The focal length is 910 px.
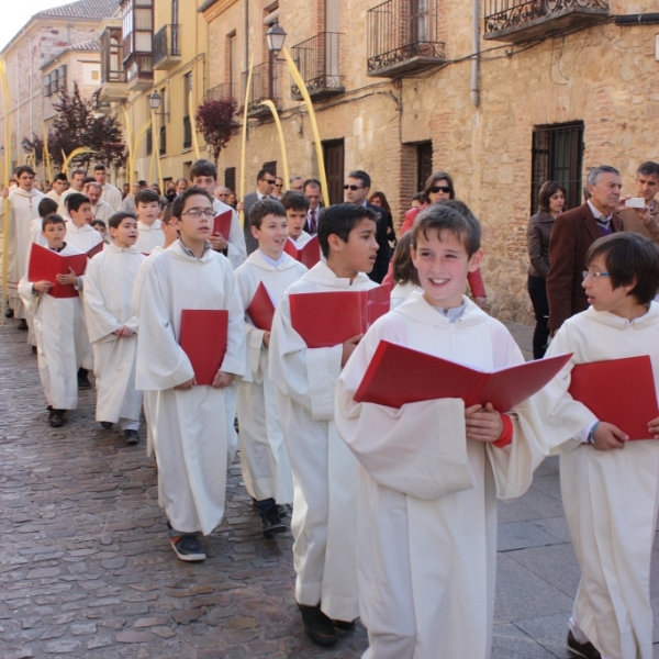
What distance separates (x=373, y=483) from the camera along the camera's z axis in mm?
2936

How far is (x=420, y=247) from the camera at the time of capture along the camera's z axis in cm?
286

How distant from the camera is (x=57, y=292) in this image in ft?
26.6

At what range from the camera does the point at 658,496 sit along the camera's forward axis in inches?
138

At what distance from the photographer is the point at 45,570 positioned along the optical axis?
4.55m

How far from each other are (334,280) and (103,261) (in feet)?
13.4

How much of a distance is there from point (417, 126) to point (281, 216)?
1032 cm

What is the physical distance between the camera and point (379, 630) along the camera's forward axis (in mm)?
2816

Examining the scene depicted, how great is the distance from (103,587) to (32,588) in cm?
33

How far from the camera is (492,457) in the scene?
113 inches

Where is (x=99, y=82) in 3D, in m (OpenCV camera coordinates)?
(-12.84, -13.76, 51.03)

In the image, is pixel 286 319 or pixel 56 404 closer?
pixel 286 319

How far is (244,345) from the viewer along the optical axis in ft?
16.4

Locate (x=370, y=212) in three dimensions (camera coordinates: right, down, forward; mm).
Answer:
(171, -484, 3785)

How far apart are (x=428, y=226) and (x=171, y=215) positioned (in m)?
2.54

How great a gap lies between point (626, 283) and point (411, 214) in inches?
170

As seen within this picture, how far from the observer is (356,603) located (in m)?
3.68

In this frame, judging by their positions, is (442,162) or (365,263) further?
(442,162)

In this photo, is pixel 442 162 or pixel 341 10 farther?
pixel 341 10

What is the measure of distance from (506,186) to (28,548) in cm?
943

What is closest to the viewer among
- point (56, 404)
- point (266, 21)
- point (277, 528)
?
point (277, 528)

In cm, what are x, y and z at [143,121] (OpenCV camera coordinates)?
(-762, -852, 3741)

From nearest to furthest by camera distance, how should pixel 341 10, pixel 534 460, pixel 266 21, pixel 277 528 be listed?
pixel 534 460
pixel 277 528
pixel 341 10
pixel 266 21
